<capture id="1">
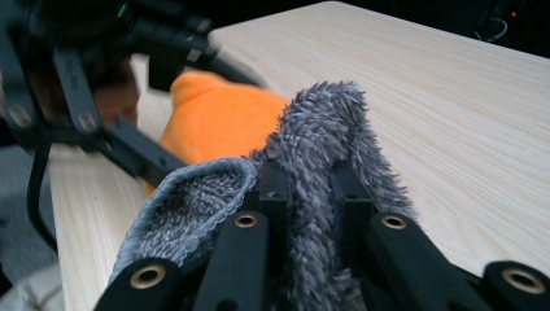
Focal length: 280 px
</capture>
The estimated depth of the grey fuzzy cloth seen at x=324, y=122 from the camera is 8.9 centimeters.
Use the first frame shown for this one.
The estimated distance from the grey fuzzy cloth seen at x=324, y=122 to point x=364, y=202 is 2.9 centimeters.
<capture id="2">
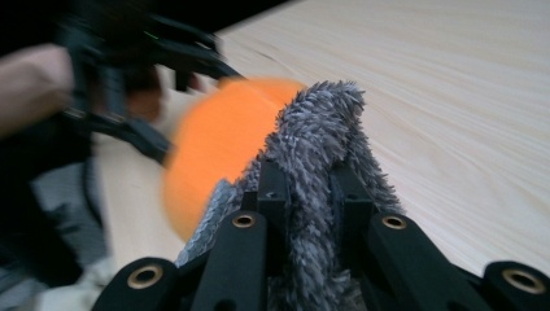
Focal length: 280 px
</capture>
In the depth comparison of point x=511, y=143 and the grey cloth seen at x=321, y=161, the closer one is the grey cloth seen at x=321, y=161.
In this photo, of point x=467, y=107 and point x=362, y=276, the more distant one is point x=467, y=107.
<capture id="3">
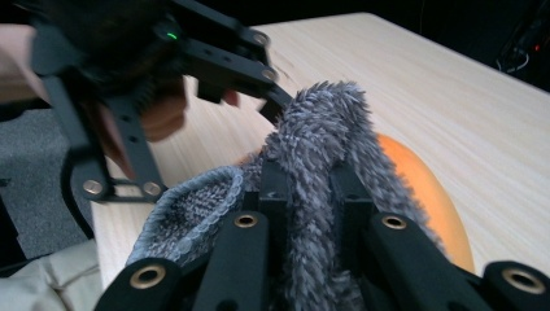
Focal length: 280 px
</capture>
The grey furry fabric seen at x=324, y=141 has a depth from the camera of 8.3 centimeters.
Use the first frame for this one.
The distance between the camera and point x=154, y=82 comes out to 18.8 centimeters.
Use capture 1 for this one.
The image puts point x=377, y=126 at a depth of 29.6 centimeters.
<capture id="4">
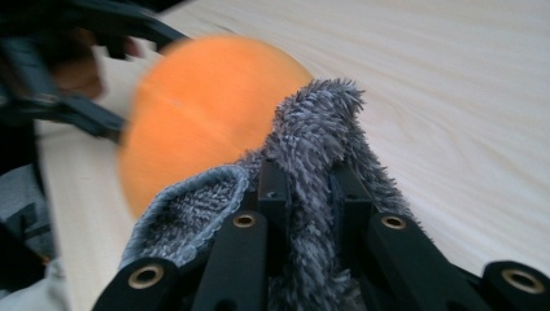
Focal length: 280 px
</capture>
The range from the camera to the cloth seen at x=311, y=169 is 8.5 centimeters.
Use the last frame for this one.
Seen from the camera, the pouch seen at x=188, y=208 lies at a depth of 9.6 centimeters.
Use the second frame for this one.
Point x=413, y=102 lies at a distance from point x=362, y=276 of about 24.1 centimeters.
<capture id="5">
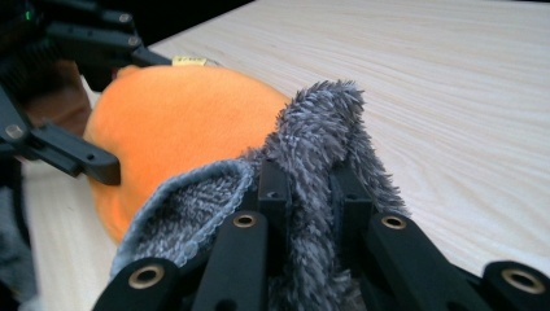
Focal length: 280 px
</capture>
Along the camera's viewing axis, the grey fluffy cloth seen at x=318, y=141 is 8.6 centimeters out.
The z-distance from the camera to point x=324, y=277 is 7.1 centimeters.
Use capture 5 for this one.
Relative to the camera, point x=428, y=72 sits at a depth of 29.3 centimeters.
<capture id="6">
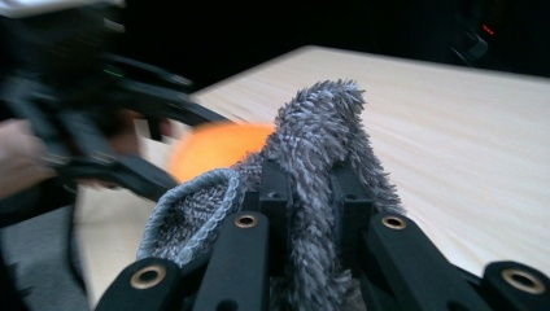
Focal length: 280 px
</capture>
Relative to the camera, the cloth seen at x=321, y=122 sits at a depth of 9.0 centimeters.
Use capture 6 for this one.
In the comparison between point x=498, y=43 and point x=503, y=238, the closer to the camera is point x=503, y=238.
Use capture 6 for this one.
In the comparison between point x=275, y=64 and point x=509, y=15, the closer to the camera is point x=275, y=64.
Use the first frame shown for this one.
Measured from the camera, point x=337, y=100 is 9.0 centimeters away.
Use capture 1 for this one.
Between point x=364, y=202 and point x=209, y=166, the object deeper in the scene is point x=209, y=166.
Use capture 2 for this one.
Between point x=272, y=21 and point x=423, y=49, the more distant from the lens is point x=272, y=21.
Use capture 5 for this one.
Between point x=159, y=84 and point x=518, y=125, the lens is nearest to point x=159, y=84.
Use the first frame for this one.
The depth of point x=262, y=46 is 47.4 centimeters.
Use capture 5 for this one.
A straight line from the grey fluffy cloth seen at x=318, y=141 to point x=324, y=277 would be 3.8 centimeters long.
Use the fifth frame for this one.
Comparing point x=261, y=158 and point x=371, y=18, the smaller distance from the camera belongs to point x=261, y=158.
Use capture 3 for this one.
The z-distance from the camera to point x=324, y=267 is 7.1 centimeters.
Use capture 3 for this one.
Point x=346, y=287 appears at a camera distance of 7.2 centimeters.
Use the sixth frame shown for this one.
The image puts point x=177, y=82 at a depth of 20.7 centimeters.
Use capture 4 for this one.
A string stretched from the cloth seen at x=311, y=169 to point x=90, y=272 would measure 17.5 centimeters.
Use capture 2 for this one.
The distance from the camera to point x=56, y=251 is 39.9 centimeters.
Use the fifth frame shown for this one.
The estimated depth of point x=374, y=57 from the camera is 33.8 centimeters.
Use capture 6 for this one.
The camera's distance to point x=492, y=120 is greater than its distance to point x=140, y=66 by 13.8 centimeters.
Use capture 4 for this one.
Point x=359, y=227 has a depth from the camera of 7.3 centimeters.
